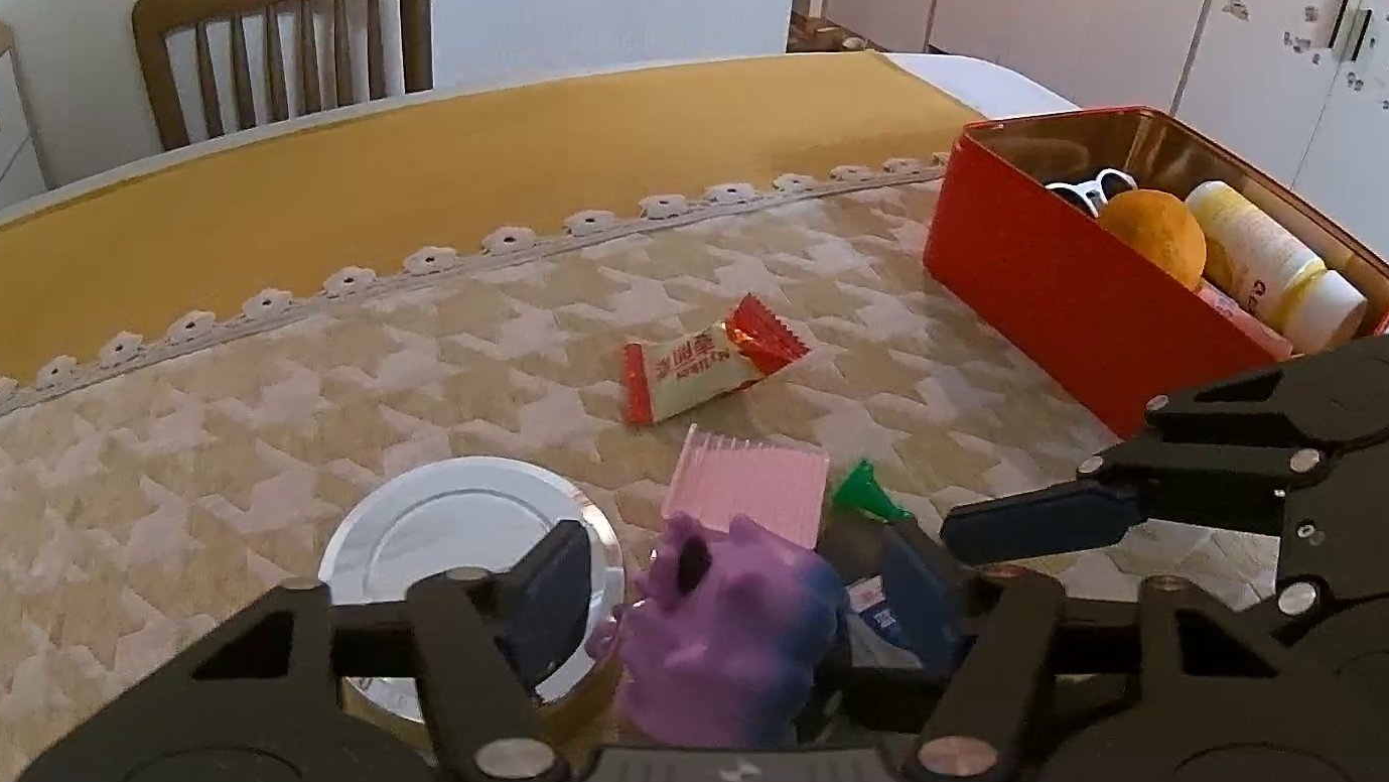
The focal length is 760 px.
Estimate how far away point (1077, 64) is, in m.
1.989
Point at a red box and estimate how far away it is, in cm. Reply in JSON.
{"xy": [1089, 309], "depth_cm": 24.7}
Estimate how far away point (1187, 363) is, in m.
0.216
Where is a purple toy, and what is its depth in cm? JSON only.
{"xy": [731, 628], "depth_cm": 12.1}
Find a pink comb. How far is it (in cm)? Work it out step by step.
Position in the image: (725, 478)
Edges: (675, 471), (823, 501)
Size in the image = sqrt((823 - 675)**2 + (501 - 471)**2) = 151 px
Real size ~ 4.2 cm
Distance = focal length * real size / size in the image = 760 * 4.2 / 151 = 21.1 cm
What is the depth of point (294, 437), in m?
0.210
